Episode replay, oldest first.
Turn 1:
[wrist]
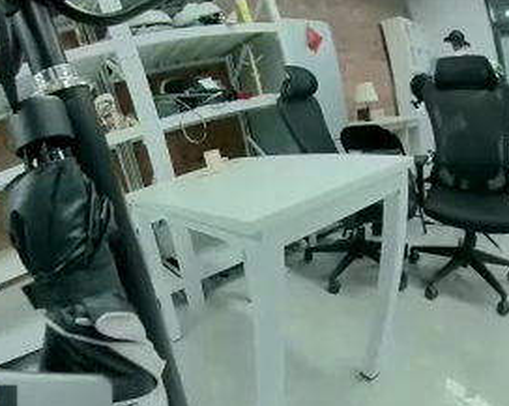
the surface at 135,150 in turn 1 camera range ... 6.0 feet
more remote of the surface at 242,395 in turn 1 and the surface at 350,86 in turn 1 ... the surface at 350,86 in turn 1
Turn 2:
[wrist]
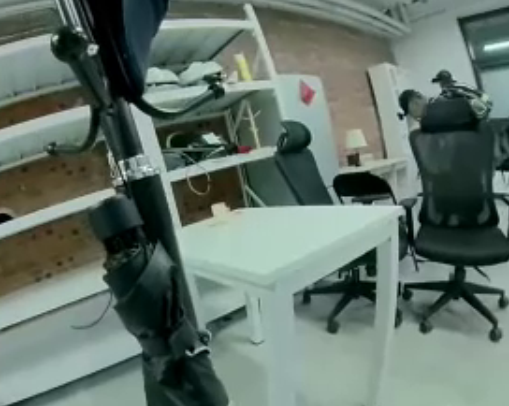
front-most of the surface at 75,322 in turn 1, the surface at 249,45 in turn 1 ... the surface at 75,322 in turn 1
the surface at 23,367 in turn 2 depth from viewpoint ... 3.3 feet
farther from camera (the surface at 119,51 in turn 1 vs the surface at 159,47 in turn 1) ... the surface at 159,47 in turn 1
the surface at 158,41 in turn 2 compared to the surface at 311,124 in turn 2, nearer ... the surface at 158,41 in turn 2
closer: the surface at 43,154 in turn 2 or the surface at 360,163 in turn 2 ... the surface at 43,154 in turn 2
